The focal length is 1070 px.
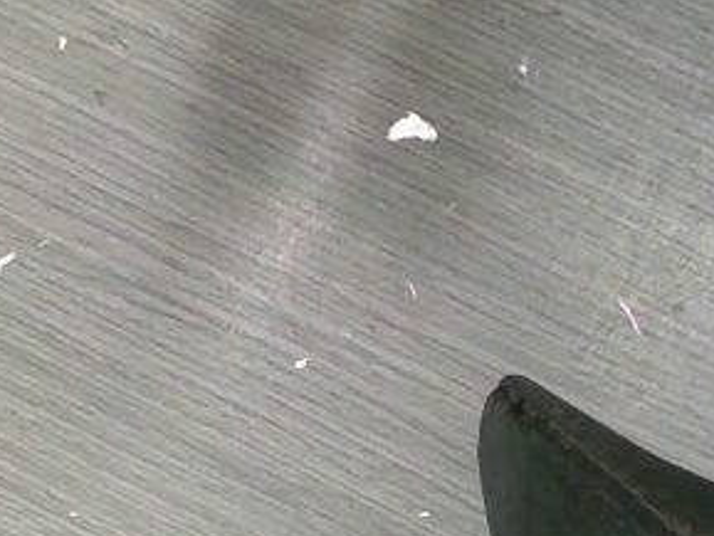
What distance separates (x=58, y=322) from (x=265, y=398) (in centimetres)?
5.6

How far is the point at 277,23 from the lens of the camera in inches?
9.38

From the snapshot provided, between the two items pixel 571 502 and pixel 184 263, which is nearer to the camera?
pixel 571 502

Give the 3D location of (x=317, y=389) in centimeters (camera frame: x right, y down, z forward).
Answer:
(-1.0, 3.0, 26.4)

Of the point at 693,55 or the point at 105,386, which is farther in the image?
the point at 105,386

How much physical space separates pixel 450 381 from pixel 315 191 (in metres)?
0.056

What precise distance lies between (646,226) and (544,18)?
0.051m

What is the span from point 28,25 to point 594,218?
0.137 m

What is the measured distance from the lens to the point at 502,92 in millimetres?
239

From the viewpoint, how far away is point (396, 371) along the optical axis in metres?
0.261

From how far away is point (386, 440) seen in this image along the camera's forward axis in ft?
0.876

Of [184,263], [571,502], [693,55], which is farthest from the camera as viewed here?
[184,263]

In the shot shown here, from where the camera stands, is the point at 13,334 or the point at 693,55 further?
the point at 13,334

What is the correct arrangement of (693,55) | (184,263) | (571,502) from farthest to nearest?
(184,263)
(693,55)
(571,502)

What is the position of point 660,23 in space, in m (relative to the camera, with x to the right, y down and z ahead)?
(0.063, -0.051, 0.231)

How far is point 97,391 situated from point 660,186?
0.145 metres

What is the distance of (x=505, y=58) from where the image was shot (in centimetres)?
23.6

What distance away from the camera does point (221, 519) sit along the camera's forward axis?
27.8 centimetres

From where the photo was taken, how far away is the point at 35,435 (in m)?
0.277

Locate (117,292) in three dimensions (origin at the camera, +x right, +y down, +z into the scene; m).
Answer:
(-0.060, 0.006, 0.262)

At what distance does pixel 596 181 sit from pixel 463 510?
8.8 centimetres

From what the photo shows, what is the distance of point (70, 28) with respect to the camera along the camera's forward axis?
24.3 centimetres

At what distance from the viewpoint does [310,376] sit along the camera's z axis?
26.4 cm
